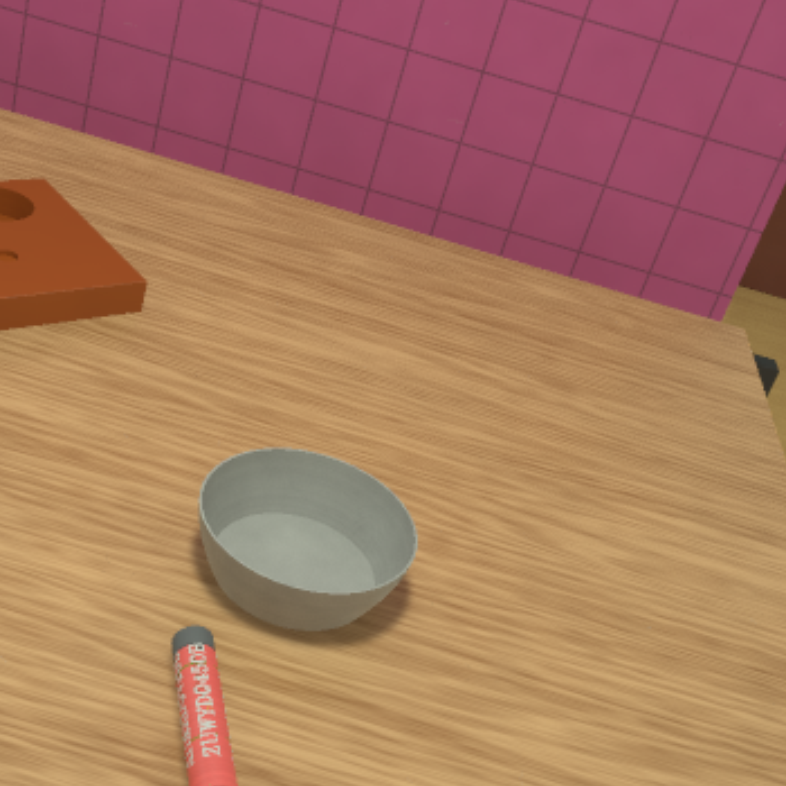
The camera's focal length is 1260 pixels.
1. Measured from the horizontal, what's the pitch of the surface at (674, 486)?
about 0°
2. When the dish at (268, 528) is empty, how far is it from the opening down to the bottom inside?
about 2.9 cm
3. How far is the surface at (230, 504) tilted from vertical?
about 24°
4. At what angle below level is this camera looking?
about 30°
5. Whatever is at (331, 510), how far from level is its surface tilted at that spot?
about 64°
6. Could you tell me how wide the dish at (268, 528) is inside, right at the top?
about 9.4 cm
